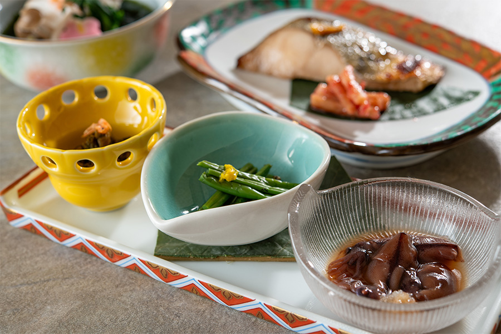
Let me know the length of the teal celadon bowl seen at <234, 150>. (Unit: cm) 9.0 centimetres.
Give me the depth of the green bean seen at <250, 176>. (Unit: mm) 326 millimetres.
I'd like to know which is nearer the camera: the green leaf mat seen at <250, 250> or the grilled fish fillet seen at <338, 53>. The green leaf mat.
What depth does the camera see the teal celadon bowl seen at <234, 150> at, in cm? 35.6 centimetres.
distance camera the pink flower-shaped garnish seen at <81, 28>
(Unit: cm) 45.4 centimetres.
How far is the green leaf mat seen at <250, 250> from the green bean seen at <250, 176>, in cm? 3.4 centimetres.
